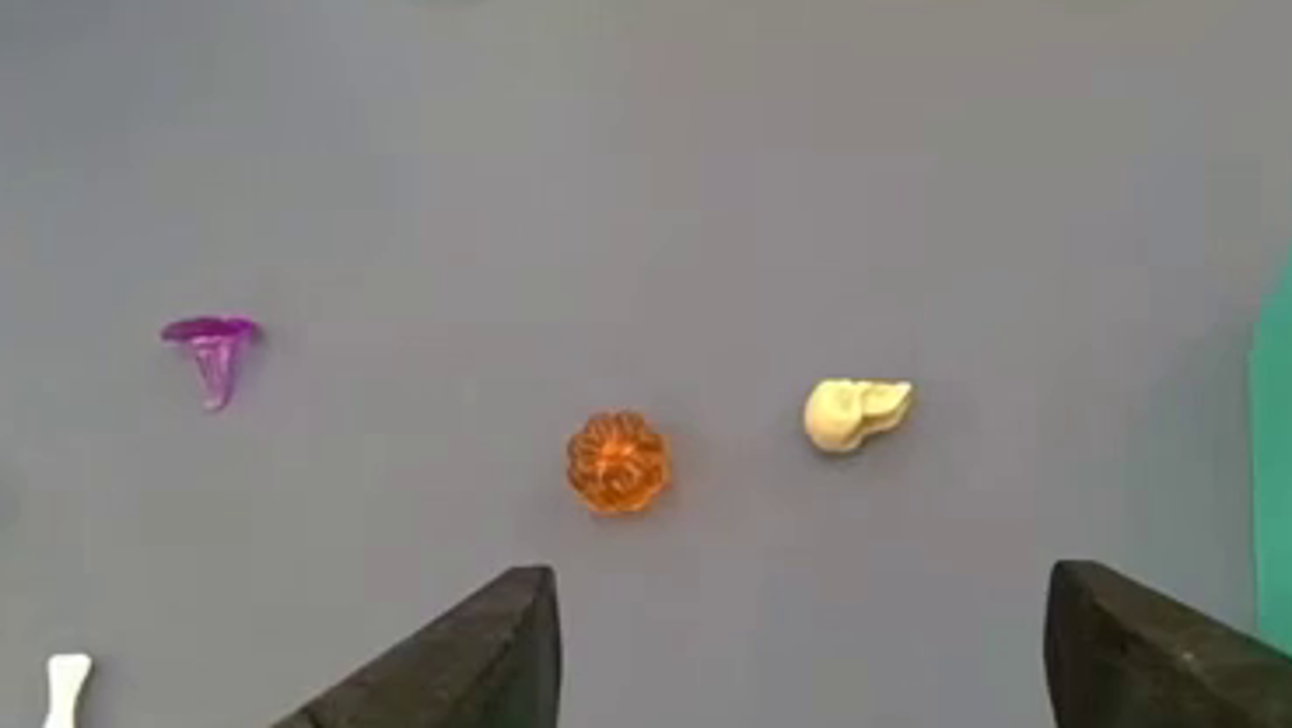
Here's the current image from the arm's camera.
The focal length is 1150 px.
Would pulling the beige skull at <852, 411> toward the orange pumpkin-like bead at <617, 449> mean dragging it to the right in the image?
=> no
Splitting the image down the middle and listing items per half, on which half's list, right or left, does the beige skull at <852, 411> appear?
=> right
